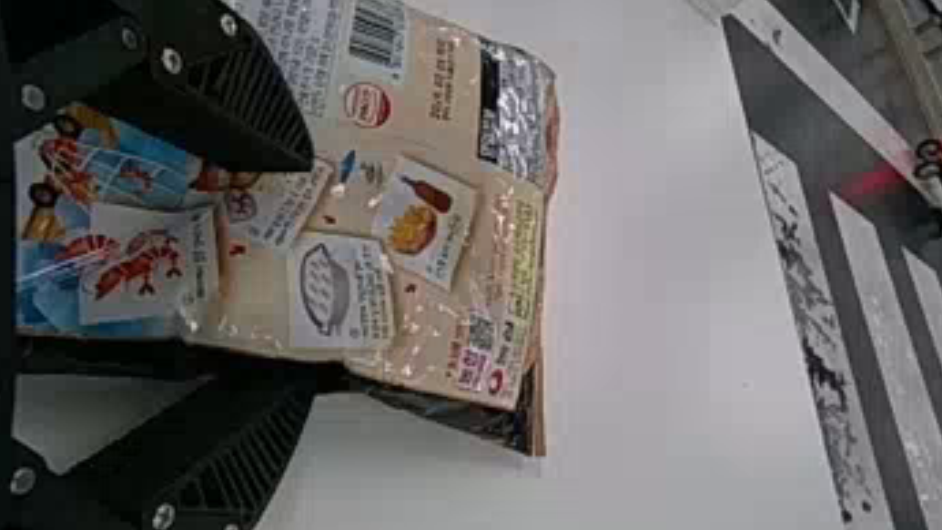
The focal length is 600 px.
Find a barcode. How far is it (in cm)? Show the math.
Position in the image: (380, 15)
Edges: (353, 24), (401, 32)
Size in pixels = sqrt((401 - 353)^2 + (32 - 24)^2) = 49 px
Actual size: about 1.6 cm
Distance = focal length * actual size / size in pixels = 600 * 1.6 / 49 = 19.6 cm
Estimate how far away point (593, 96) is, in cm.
38.1
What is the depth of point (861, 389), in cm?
241.1
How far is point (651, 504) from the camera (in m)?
0.28
